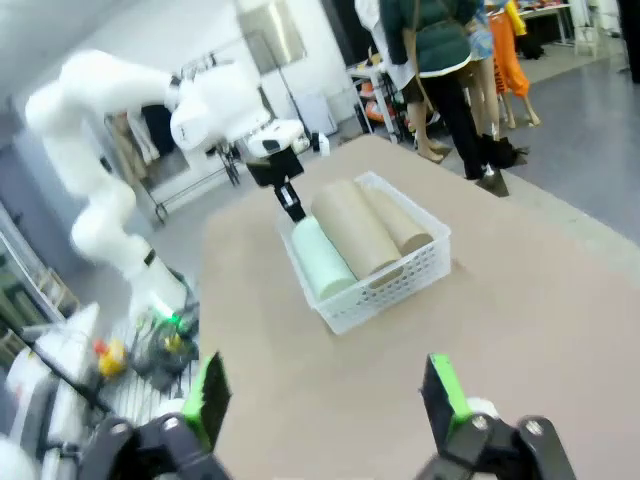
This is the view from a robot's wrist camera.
Measured in 3D, the distance from the basket seen at x=385, y=296 to the mint cup seen at x=322, y=257 is 0.11 metres.
Looking through the camera, the basket seen at x=385, y=296 is about 0.49 metres away.
Checking the spot at pixel x=509, y=367 against the mint cup seen at x=322, y=257, the one with less depth is the spot at pixel x=509, y=367.
Straight-line distance, the spot at pixel x=150, y=146 to the spot at pixel x=330, y=136: 1.98 metres.
Along the camera's viewing axis, the spot at pixel x=622, y=153 is 1.77 metres out.
The real-world distance between the spot at pixel x=295, y=318 and the spot at pixel x=622, y=153 is approximately 2.52 metres.
Looking at the spot at pixel x=330, y=136 and the spot at pixel x=625, y=160, the camera sits closer to the spot at pixel x=625, y=160.
